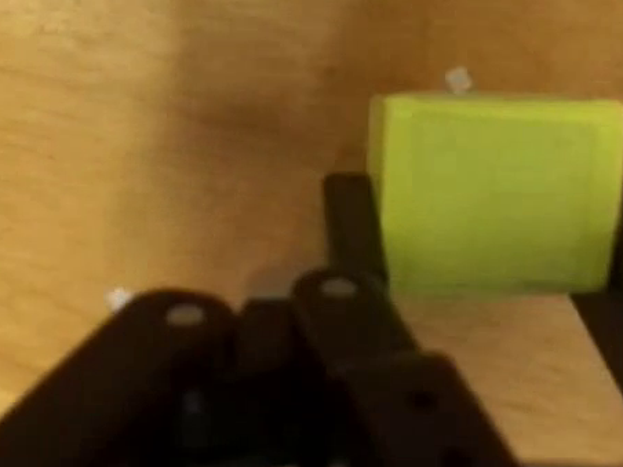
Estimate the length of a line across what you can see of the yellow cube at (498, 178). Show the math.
Real size: about 3.0 cm
Opposite edges: (498, 97), (498, 294)
Size in the image = 294 - 97 = 197 px
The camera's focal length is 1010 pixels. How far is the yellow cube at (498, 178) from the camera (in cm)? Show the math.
Depth = focal length * real size / size in the image = 1010 * 3.0 / 197 = 15.4 cm
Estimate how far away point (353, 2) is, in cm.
18.7
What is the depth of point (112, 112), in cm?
19.6
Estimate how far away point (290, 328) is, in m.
0.12
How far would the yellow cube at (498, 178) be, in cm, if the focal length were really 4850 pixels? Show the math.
Depth = focal length * real size / size in the image = 4850 * 3.0 / 197 = 73.9 cm
